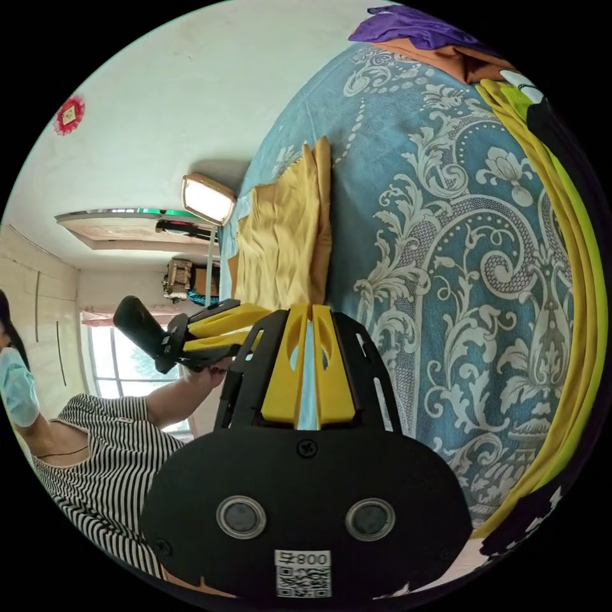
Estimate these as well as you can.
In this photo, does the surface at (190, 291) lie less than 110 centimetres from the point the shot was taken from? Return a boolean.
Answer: False
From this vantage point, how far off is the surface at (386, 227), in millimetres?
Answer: Depth: 146 millimetres.
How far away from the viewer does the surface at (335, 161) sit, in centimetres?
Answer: About 19.9 centimetres from the camera.
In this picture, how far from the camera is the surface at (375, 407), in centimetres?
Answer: 6.0 centimetres from the camera.
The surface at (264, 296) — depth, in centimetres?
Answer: The surface at (264, 296) sits about 38.5 centimetres away.
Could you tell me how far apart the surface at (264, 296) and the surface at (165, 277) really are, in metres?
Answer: They're about 2.519 metres apart.
